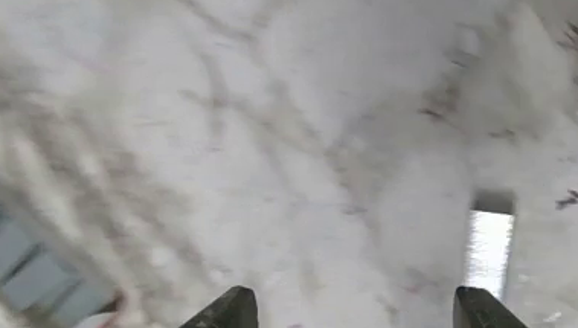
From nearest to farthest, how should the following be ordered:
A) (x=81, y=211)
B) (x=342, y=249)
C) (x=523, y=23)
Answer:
1. (x=523, y=23)
2. (x=342, y=249)
3. (x=81, y=211)

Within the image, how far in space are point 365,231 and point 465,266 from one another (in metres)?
0.03

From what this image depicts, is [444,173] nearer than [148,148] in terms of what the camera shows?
Yes

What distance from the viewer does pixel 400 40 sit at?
183 millimetres

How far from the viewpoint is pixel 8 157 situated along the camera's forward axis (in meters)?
0.25

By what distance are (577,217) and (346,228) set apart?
0.07m

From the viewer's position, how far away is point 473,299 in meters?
0.13

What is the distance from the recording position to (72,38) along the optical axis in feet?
0.73

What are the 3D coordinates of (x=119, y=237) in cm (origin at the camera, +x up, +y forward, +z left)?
(-2.7, 24.7, 5.9)

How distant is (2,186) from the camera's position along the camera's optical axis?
0.834 ft

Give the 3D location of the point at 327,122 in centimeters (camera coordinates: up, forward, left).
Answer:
(1.2, 20.0, -1.2)

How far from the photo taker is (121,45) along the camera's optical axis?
0.22 metres

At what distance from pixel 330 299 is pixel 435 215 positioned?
5.0 cm

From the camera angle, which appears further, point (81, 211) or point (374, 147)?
point (81, 211)

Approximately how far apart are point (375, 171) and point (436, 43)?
0.04 meters

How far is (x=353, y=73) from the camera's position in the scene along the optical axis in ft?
0.63

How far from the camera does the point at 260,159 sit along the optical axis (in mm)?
213

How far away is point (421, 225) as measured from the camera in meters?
0.20

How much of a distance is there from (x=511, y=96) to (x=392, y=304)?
0.08 m

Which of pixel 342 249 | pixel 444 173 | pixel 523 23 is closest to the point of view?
pixel 523 23

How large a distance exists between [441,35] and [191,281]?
0.13 m

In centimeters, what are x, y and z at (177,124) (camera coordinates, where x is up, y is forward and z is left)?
(1.2, 21.9, 3.4)

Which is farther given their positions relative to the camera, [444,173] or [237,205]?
[237,205]
